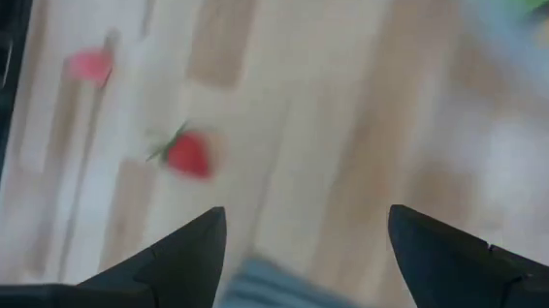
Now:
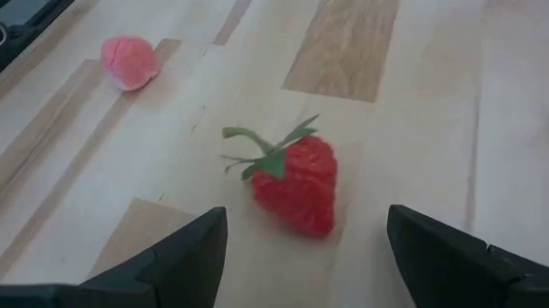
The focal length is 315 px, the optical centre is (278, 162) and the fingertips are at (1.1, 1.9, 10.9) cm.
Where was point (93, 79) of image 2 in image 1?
[76, 81]
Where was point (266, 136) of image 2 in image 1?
[172, 120]
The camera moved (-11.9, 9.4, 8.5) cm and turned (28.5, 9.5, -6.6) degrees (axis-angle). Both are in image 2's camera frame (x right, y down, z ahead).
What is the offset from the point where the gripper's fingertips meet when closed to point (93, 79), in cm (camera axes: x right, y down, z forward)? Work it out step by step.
Match in image 1: (76, 81)
Lens distortion: small
Corrected for the turn = (76, 81) rotated by (-28.5, -9.5, 6.6) degrees = (1, 212)
Disparity in y = 212 − 79 = 133 px
Pixels from centre = 212 − 162 = 50 px
Depth = (focal length × move down − pixels from centre × move ahead) ÷ disparity = (315 × 9.4 − 50 × 8.5) ÷ 133 = (2961 − 425) ÷ 133 = 2536 ÷ 133 = 19.1 cm
Right of the camera ≈ -11.4 cm
Down from the camera ≈ -5.1 cm
From the fingertips = (right, down, depth) − fingertips = (-11.4, -5.1, 19.1) − (1.1, 1.9, 10.9) = (-12.5, -7.0, 8.2) cm
Would closing now pinch that exact spot? no
